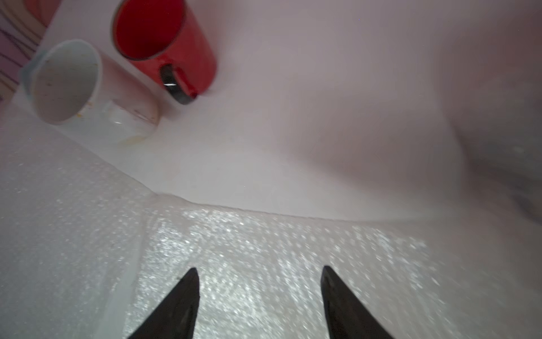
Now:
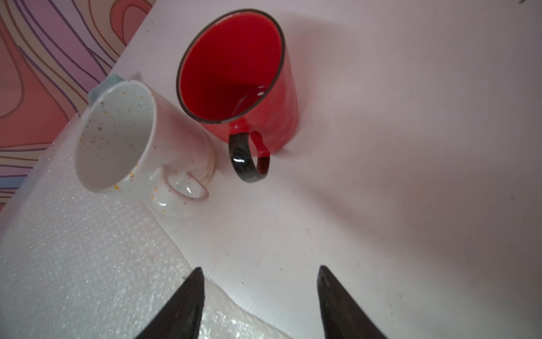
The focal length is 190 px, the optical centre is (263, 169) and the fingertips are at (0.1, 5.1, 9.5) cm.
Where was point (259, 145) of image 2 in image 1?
[186, 82]
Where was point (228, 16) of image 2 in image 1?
out of view
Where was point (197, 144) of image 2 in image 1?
[138, 88]
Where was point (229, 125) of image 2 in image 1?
[156, 60]
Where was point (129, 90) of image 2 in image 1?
[71, 48]
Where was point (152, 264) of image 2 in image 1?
[119, 199]
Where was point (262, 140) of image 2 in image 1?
[187, 78]
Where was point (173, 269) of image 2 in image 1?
[138, 196]
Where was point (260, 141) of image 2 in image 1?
[186, 78]
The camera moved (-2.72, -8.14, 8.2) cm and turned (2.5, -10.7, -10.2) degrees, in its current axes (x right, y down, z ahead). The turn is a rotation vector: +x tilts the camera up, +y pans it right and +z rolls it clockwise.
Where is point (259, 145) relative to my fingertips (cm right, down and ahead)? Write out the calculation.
Same point in image 1: (186, 82)
Lens distortion: small, but non-square pixels can throw off triangulation
Depth ≈ 15.3 cm
Right of the camera = (x − centre x) × depth ÷ focal length = (259 − 263) × 15.3 ÷ 190 = -0.3 cm
Down from the camera = (y − centre y) × depth ÷ focal length = (145 − 169) × 15.3 ÷ 190 = -1.9 cm
Offset = (right, down, depth) − fingertips = (-0.3, -1.9, 15.3) − (0.1, 5.1, 9.5) = (-0.4, -7.0, 5.8) cm
Would the fingertips close on that exact spot? no
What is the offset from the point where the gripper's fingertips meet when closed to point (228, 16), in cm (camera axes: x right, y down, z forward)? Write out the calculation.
Same point in image 1: out of view, so can't triangulate
Depth ≈ 14.2 cm
Right of the camera ≈ -2.6 cm
Down from the camera ≈ -10.7 cm
Offset = (right, down, depth) − fingertips = (-2.6, -10.7, 14.2) − (0.1, 5.1, 9.5) = (-2.7, -15.8, 4.7) cm
Would the fingertips close on that exact spot? no
